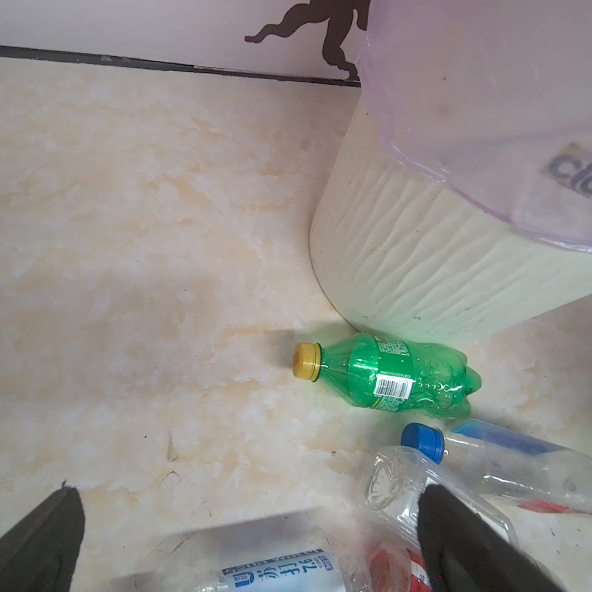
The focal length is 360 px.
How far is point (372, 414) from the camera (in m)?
0.34
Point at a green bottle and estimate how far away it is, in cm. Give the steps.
Position in the image: (392, 375)
Endpoints: (293, 360), (479, 387)
Size in pixels = sqrt((479 - 293)^2 + (387 - 360)^2) = 188 px
Physical size ≈ 16.5 cm
Depth = focal length * physical size / size in pixels = 360 * 16.5 / 188 = 31.6 cm
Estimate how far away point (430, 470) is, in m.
0.26
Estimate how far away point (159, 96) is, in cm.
46.4
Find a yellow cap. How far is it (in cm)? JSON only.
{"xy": [306, 350], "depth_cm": 30.9}
